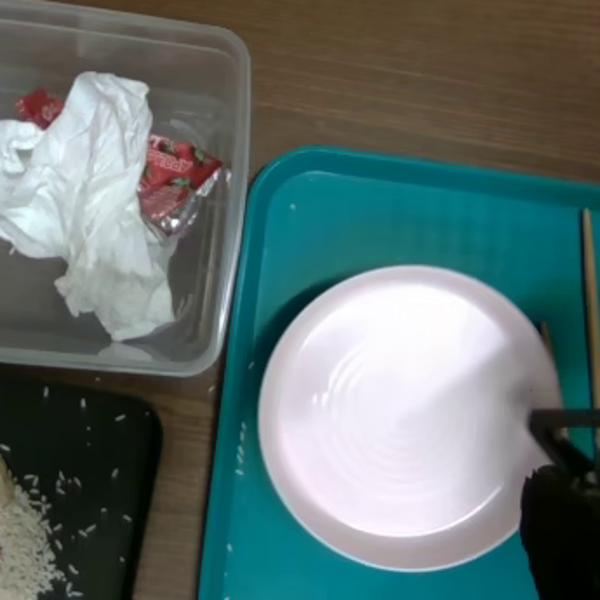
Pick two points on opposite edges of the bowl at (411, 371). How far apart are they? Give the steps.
Physical size ≈ 19.3 cm
Edge pixels: (373, 566), (438, 270)
Size in the image = √((438 − 373)² + (566 − 270)²) = 303 px
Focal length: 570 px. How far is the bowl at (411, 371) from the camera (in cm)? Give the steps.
Distance = focal length × physical size ÷ size in the image = 570 × 19.3 ÷ 303 = 36.3 cm
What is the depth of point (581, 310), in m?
0.410
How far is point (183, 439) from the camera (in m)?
0.385
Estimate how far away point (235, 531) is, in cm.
38.0
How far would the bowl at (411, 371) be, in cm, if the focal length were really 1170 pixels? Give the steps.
Distance = focal length × physical size ÷ size in the image = 1170 × 19.3 ÷ 303 = 74.5 cm
